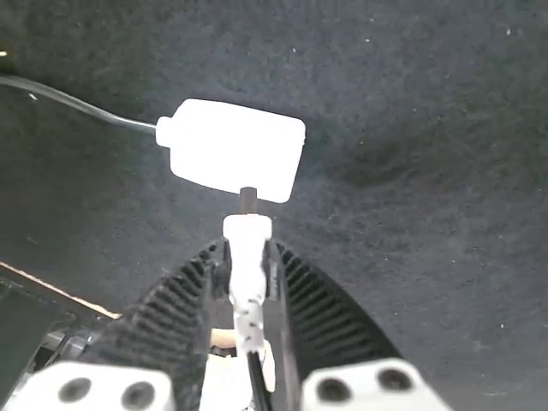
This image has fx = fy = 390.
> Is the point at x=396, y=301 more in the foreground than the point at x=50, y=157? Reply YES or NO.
NO
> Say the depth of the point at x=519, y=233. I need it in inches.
around 6.8 inches
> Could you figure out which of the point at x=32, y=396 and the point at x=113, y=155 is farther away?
the point at x=113, y=155
